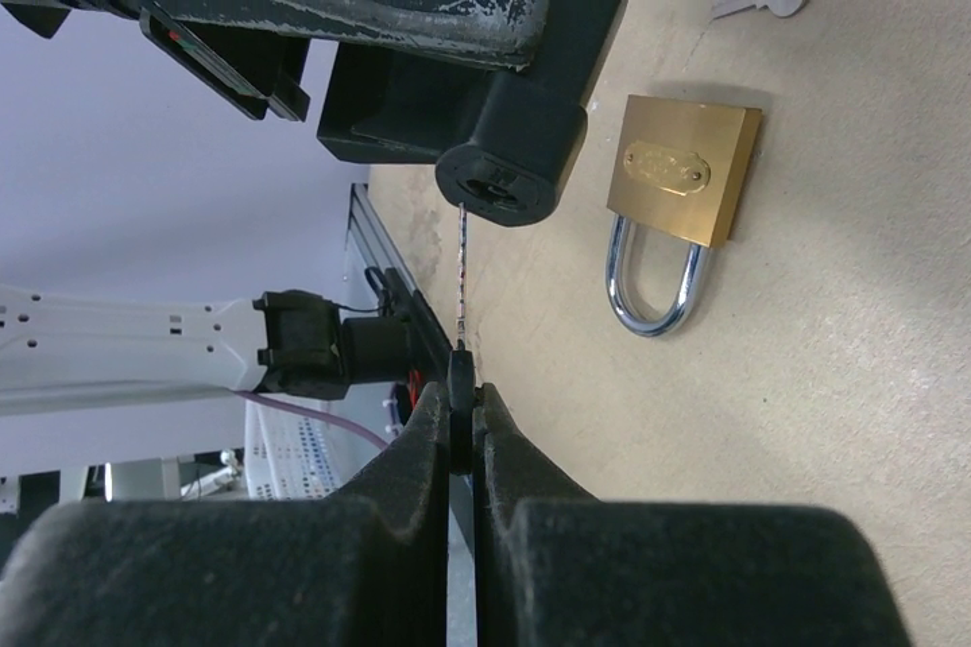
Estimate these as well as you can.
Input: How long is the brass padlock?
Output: approximately 9.6 cm
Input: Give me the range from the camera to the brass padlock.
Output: approximately 22.1 cm
